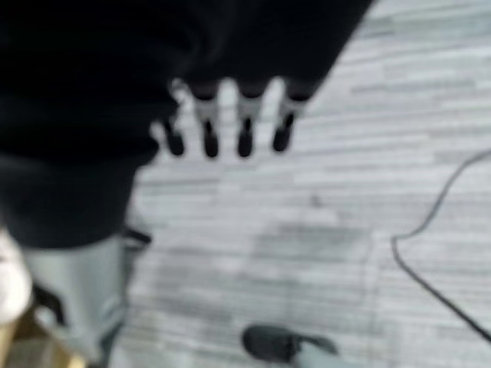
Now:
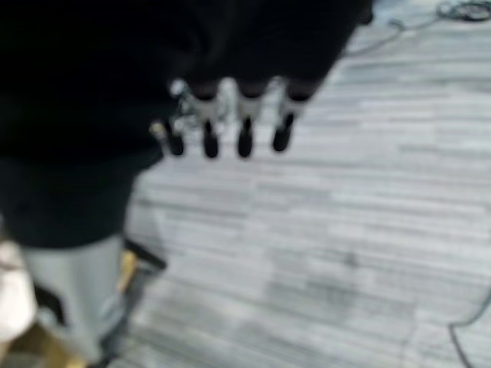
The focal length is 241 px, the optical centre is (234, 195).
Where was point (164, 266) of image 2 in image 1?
[150, 240]
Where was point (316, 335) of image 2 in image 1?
[292, 270]
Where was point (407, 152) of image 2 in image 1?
[359, 93]
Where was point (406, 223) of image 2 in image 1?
[361, 160]
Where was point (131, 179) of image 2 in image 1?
on the gripper
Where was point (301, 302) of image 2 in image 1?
[277, 246]
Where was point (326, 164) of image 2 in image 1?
hidden
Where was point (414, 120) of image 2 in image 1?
[363, 61]
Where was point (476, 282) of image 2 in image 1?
[423, 201]
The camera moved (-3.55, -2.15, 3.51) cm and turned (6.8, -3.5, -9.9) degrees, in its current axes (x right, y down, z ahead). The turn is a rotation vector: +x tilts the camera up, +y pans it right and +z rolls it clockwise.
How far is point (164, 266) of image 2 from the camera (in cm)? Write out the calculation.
Match in image 1: (150, 240)
Lens distortion: small
With the camera's turn undone = (150, 240) rotated by (-6.8, 3.5, 9.9) degrees = (155, 255)
Parallax in y = 255 − 266 = -11 px
Pixels from centre = 255 − 195 = 60 px
Depth = (focal length × move down − pixels from centre × move ahead) ÷ parallax = (241 × (-2.15) − 60 × 3.51) ÷ (-11) = (-518.15 − 210.6) ÷ (-11) = -728.75 ÷ (-11) = 66.2 cm
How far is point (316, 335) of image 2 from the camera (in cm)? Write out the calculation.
Match in image 1: (292, 270)
Lens distortion: small
With the camera's turn undone = (292, 270) rotated by (-6.8, 3.5, 9.9) degrees = (294, 315)
Parallax in x = 294 − 316 = -22 px
Pixels from centre = 294 − 234 = 60 px
Depth = (focal length × move right − pixels from centre × move ahead) ÷ parallax = (241 × (-3.55) − 60 × 3.51) ÷ (-22) = (-855.55 − 210.6) ÷ (-22) = -1066.15 ÷ (-22) = 48.5 cm
